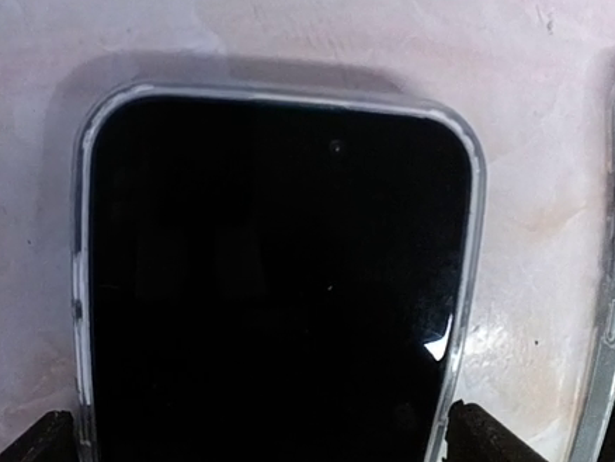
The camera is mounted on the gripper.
Is the point at (587, 132) at a shallower depth than the point at (27, 306)? no
What is the true 3D distance from the point at (173, 21) to the point at (379, 93)? Approximately 1.7 inches.
Please report the distance between the lens and the point at (379, 93). About 3.8 inches from the camera.
Give me the depth of the point at (173, 21). 3.4 inches or so.
Estimate depth: the point at (58, 47). That's 3.2 inches.
In this photo, does the point at (80, 412) lie less than 7.9 inches from the point the shot was taken from? yes
